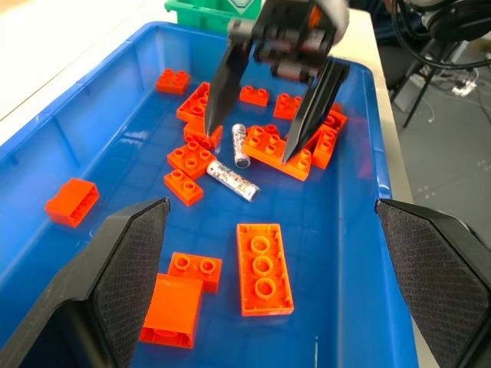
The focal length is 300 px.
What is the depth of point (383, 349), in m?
0.13
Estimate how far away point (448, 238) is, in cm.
6.8
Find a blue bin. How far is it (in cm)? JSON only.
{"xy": [110, 132], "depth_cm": 25.7}
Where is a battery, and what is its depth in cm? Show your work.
Pixel: (231, 179)
Edge pixels: (208, 164), (255, 195)
Size in pixels = √((255 − 208)² + (195 − 164)²) = 56 px
Physical size ≈ 4.6 cm
Depth = focal length × physical size ÷ size in pixels = 300 × 4.6 ÷ 56 = 24.6 cm
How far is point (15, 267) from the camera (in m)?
0.18
